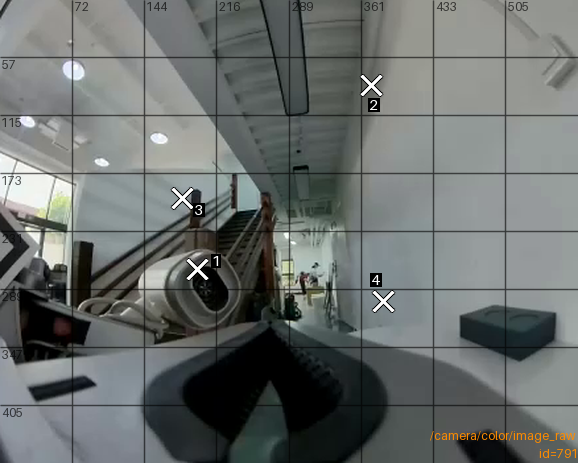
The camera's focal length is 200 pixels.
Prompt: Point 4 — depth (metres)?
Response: 1.64 m from the camera.

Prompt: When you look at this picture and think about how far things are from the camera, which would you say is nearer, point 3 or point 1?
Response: Going with point 1.

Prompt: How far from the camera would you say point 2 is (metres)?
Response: 1.26 m, roughly.

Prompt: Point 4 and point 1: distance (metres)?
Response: I get 1.82 m.

